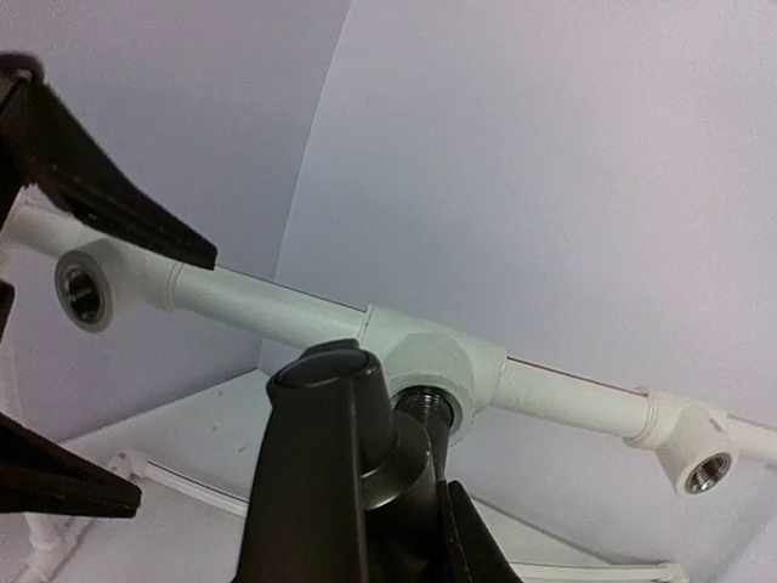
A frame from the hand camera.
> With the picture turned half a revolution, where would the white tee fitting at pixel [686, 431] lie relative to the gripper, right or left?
Left.
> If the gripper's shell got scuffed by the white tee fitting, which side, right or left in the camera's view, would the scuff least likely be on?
Left.
